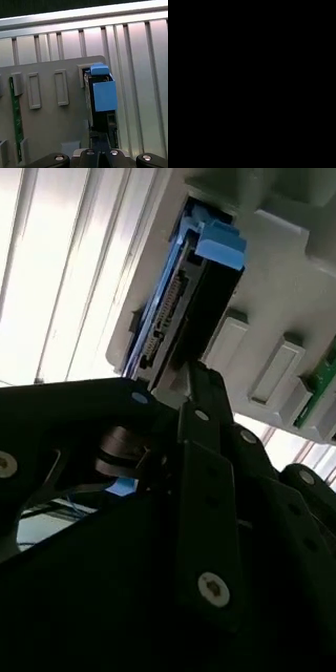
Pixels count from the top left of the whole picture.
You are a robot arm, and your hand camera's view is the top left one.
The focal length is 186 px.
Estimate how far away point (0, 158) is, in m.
0.288
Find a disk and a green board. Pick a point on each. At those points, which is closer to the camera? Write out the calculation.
Disk: pixel (101, 94), depth ≈ 16.6 cm
Green board: pixel (15, 110), depth ≈ 29.5 cm
Compare the depths: 16.6 < 29.5
Closer: disk
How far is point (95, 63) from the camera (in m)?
0.318
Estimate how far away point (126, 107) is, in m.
0.325
